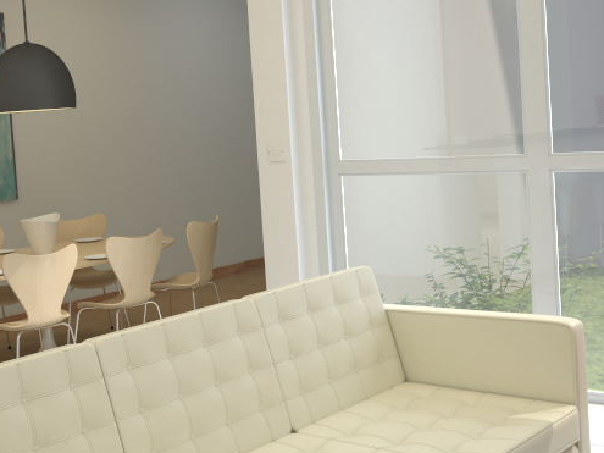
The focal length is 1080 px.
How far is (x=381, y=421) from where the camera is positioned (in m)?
4.03

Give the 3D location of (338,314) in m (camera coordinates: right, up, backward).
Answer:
(0.14, -0.34, -4.26)

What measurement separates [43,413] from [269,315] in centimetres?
109

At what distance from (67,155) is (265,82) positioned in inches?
125

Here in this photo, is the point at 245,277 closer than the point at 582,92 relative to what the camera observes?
No

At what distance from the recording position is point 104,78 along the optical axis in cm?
939

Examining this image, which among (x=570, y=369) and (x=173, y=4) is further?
(x=173, y=4)

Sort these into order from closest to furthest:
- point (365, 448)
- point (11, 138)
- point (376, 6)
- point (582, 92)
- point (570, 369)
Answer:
1. point (365, 448)
2. point (570, 369)
3. point (582, 92)
4. point (376, 6)
5. point (11, 138)

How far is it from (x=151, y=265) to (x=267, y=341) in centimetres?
305

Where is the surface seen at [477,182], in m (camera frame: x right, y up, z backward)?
(0.94, 0.24, -5.89)

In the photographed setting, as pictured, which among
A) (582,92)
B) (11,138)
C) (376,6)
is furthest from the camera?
(11,138)

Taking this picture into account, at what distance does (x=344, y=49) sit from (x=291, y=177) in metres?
0.82

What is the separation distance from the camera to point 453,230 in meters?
6.01

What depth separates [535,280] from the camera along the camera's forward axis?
18.9 ft

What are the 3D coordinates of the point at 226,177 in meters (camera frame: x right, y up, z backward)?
(-0.76, 0.49, -10.76)

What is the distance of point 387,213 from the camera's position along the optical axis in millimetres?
6251

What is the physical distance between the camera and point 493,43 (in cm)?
574

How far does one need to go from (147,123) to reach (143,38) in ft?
2.57

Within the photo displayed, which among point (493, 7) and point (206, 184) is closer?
point (493, 7)

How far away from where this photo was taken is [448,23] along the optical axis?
5.87 m

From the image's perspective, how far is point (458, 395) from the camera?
4272 millimetres

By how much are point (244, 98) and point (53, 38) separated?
2576 mm

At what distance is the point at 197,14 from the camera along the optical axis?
10.4 metres
